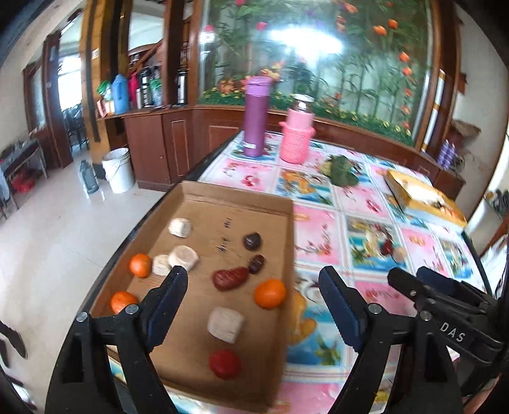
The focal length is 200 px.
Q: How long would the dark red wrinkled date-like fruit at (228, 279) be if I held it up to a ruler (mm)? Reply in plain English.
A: Based on the photo, the length of the dark red wrinkled date-like fruit at (228, 279) is estimated at 42 mm.
